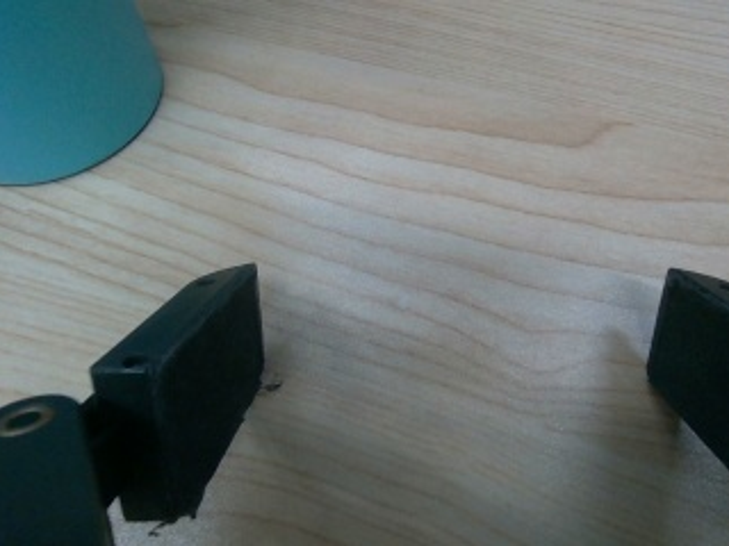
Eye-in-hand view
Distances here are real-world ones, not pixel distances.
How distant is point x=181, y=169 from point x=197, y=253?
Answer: 2.7 cm
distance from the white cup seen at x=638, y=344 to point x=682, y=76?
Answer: No white cup in view, so I can't say.
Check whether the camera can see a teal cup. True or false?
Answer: true
